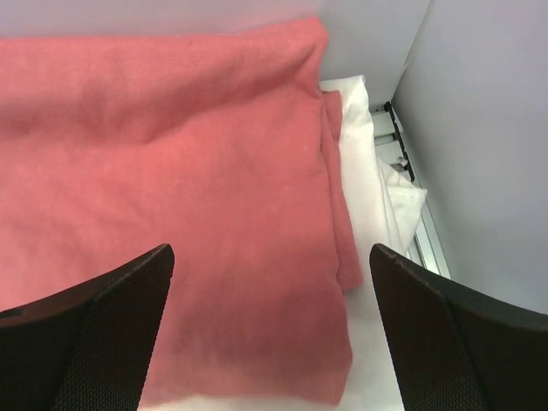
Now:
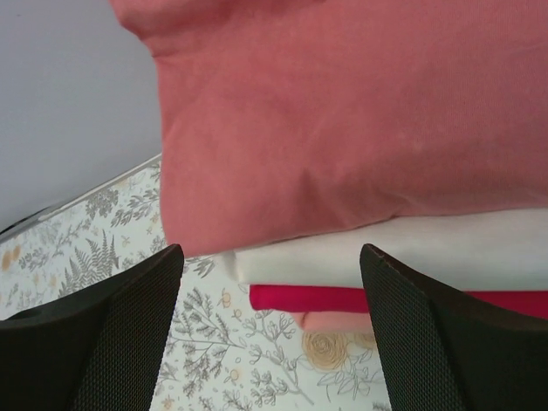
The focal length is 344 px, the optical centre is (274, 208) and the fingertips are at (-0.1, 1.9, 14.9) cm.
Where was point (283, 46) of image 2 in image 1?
[95, 179]
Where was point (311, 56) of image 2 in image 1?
[125, 200]
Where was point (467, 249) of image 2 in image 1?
out of view
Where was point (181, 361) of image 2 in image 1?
out of view
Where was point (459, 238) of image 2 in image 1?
out of view
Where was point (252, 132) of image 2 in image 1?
[40, 286]
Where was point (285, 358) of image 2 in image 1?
out of view
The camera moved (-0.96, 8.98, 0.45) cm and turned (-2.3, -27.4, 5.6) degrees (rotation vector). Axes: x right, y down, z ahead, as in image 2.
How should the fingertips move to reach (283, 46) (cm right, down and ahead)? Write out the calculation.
Same point in image 1: (95, 179)
Lens distortion: small
Corrected for the turn = (95, 179) rotated by (2.3, 27.4, -5.6) degrees = (271, 177)
Shift in y = 177 - 46 = 131 px
Pixels from centre = 177 - 208 = -31 px
Depth = (focal length × move down - pixels from centre × move ahead) / shift = (344 × 8.98 - (-31) × 0.45) / 131 = (3089.12 - (-13.95)) / 131 = 3103.07 / 131 = 23.7 cm
Right of the camera = (x - centre x) × depth / focal length = (283 - 274) × 23.7 / 344 = 0.6 cm
Down from the camera = (y - centre y) × depth / focal length = (46 - 208) × 23.7 / 344 = -11.2 cm
Offset = (right, down, depth) - fingertips = (0.6, -11.2, 23.7) - (-0.1, 1.9, 14.9) = (0.7, -13.1, 8.8) cm
Between the fingers? no
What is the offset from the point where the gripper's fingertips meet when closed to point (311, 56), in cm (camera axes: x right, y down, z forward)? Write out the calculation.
Same point in image 1: (125, 200)
Lens distortion: small
Corrected for the turn = (125, 200) rotated by (2.3, 27.4, -5.6) degrees = (297, 193)
Shift in y = 193 - 56 = 137 px
Pixels from centre = 193 - 208 = -15 px
Depth = (focal length × move down - pixels from centre × move ahead) / shift = (344 × 8.98 - (-15) × 0.45) / 137 = (3089.12 - (-6.75)) / 137 = 3095.87 / 137 = 22.6 cm
Right of the camera = (x - centre x) × depth / focal length = (311 - 274) × 22.6 / 344 = 2.4 cm
Down from the camera = (y - centre y) × depth / focal length = (56 - 208) × 22.6 / 344 = -10.0 cm
Offset = (right, down, depth) - fingertips = (2.4, -10.0, 22.6) - (-0.1, 1.9, 14.9) = (2.5, -11.9, 7.7) cm
Between the fingers? no
